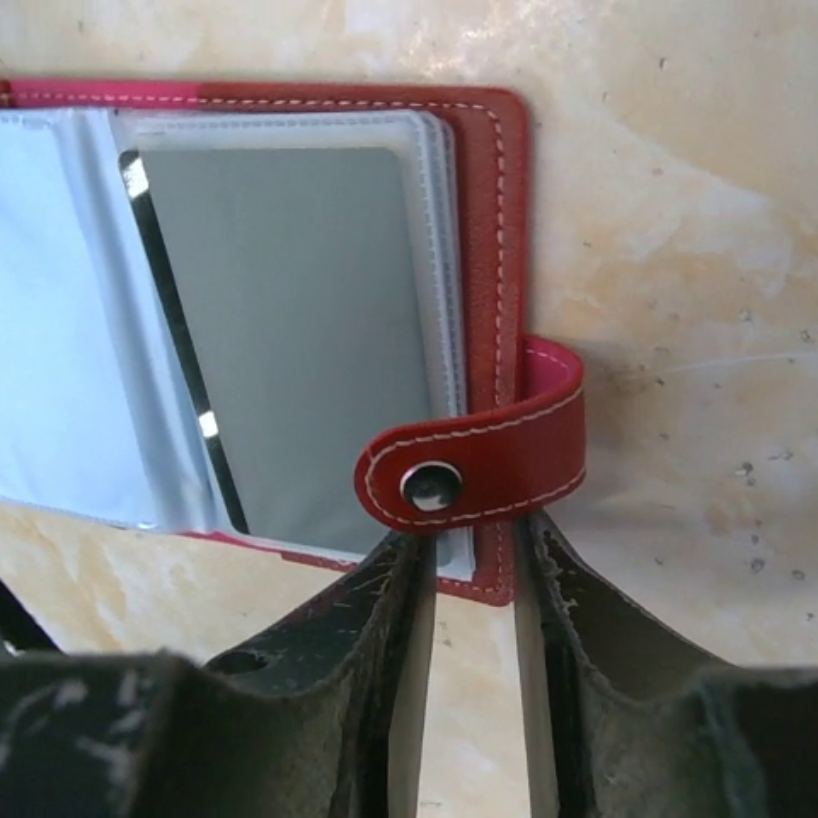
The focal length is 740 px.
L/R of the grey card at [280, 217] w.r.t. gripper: Left
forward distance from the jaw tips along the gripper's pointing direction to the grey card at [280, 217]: 26 millimetres
